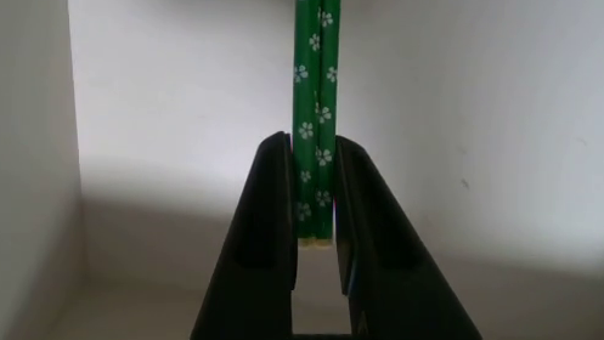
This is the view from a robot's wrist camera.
Operator: Checking: how far is the spot at pixel (15,199) from the spot at pixel (16,256)?
[A] 2.7 cm
[B] 5.4 cm
Robot: [A]
Operator: what depth is the spot at pixel (225,47) at
[A] 10.4 cm
[B] 18.2 cm
Robot: [B]
Operator: Q: distance between the spot at pixel (89,236) and the spot at pixel (314,294)?
[A] 25.7 cm
[B] 48.1 cm
[C] 13.7 cm
[D] 7.3 cm
Robot: [C]
Operator: Say whether the spot at pixel (16,256) sits closer to the lens than the spot at pixel (314,294) does.
[A] Yes
[B] No
Robot: [A]
Operator: How far back from the lens is the spot at pixel (236,52)?
[A] 18.3 cm
[B] 6.7 cm
[C] 11.1 cm
Robot: [A]
Operator: Depth estimate for the spot at pixel (562,79), please.
[A] 9.3 cm
[B] 80.0 cm
[C] 19.1 cm
[D] 39.1 cm
Robot: [C]
